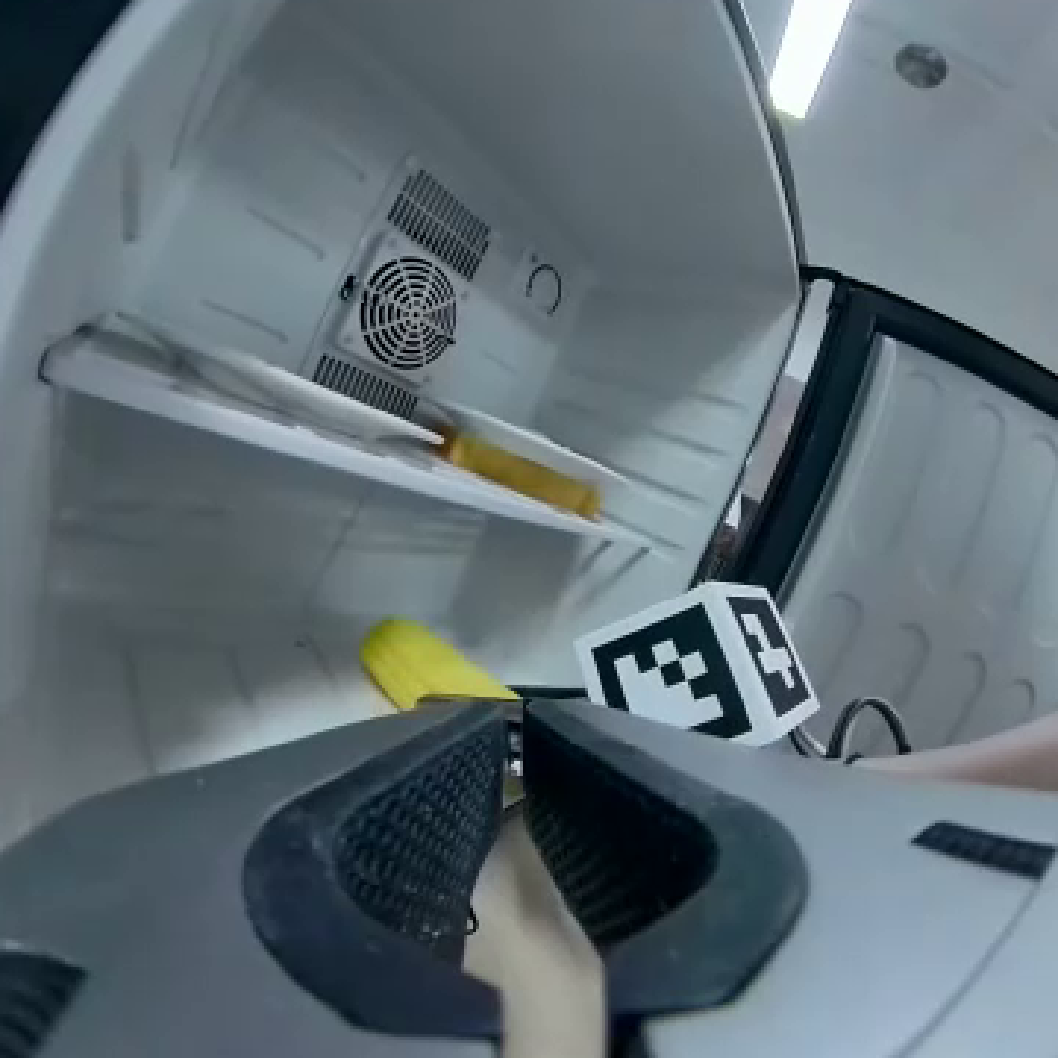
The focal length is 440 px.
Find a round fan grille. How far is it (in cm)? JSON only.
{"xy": [415, 312], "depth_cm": 29.9}
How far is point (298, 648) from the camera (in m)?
0.281
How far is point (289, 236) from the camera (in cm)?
23.2
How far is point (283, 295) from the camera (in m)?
0.243
